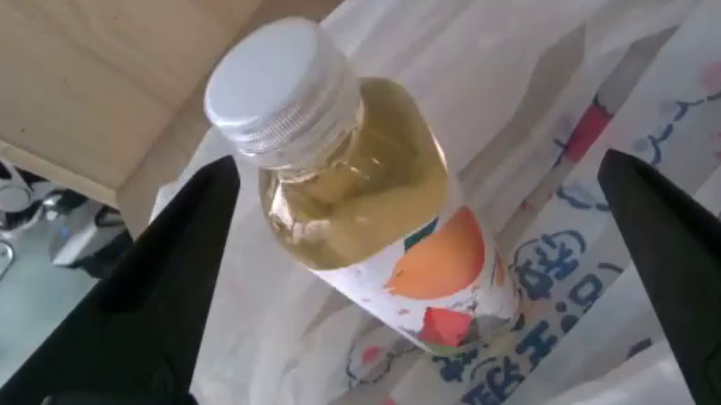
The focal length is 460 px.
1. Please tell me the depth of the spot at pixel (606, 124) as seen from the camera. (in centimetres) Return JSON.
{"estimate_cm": 24.6}
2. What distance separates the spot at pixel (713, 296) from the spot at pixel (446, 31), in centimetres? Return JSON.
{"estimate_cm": 17.8}
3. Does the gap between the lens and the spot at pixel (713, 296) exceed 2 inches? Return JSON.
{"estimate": true}
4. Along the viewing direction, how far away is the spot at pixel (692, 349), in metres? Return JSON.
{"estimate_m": 0.084}
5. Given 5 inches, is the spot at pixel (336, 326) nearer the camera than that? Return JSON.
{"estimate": false}
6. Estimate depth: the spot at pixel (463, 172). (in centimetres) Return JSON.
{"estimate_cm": 27.2}
